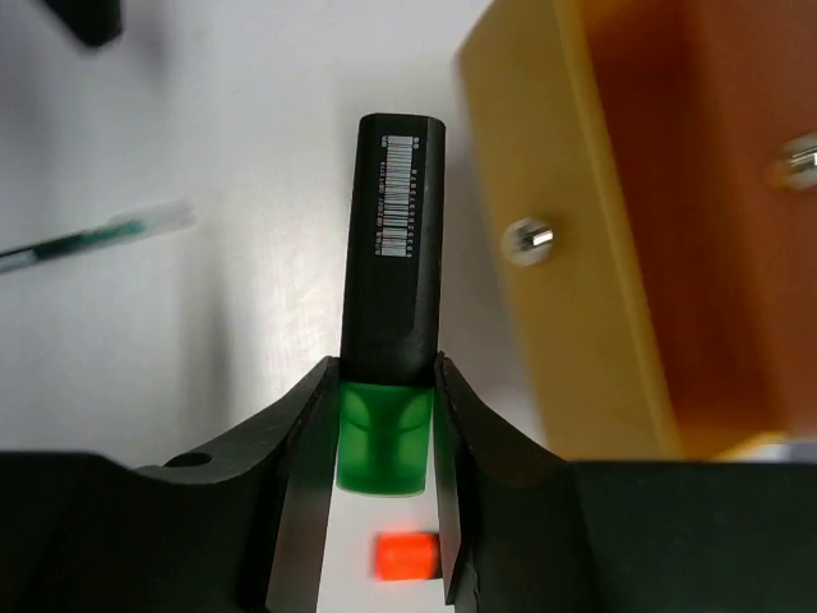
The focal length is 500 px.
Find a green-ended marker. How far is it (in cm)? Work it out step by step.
Position in the image: (396, 226)
Opposite edges: (380, 494), (402, 115)
Apparent size = √((402 - 380)² + (494 - 115)²) = 380 px
Physical size ≈ 10.5 cm
Depth = focal length · physical size / apparent size = 500 · 10.5 / 380 = 13.8 cm
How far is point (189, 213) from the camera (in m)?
0.294
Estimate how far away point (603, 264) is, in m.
0.194
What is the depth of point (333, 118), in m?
0.338
